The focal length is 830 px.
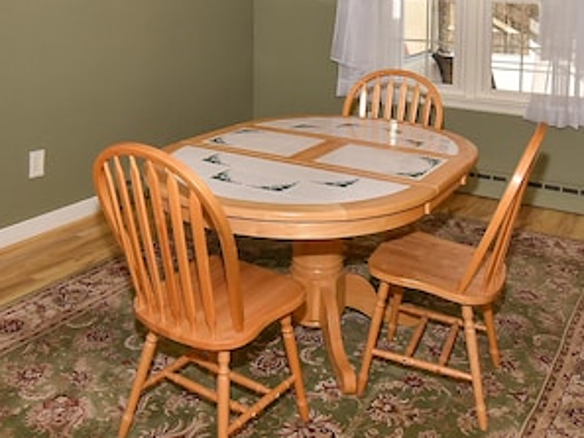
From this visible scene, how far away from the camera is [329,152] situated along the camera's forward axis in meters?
3.08

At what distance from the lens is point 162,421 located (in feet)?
8.54

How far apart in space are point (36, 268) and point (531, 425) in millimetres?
2393

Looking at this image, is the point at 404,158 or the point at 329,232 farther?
the point at 404,158

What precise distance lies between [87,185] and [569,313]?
2.68m

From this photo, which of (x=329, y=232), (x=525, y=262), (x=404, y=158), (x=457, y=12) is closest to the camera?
(x=329, y=232)

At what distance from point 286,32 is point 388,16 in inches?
33.2

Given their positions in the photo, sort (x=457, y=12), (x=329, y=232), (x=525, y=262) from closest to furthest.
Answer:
(x=329, y=232)
(x=525, y=262)
(x=457, y=12)

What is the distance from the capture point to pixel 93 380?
287cm

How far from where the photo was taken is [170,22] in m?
5.11

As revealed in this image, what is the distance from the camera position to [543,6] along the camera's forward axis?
15.7 ft

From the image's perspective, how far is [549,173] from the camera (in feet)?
16.5

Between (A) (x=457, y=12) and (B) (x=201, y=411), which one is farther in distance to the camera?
(A) (x=457, y=12)

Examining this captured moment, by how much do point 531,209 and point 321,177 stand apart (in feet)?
8.94

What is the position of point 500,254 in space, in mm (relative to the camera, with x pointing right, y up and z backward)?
(655, -110, -2642)

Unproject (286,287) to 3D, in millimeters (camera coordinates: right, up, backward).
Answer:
(-19, -207, -2533)

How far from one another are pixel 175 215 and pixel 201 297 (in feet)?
0.93

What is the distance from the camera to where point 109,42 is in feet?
15.4

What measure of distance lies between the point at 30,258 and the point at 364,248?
5.41 ft

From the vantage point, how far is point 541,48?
488 centimetres

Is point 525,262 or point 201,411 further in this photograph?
point 525,262

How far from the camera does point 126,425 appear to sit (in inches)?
98.9

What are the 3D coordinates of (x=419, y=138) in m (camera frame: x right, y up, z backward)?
(0.50, 0.32, -3.30)
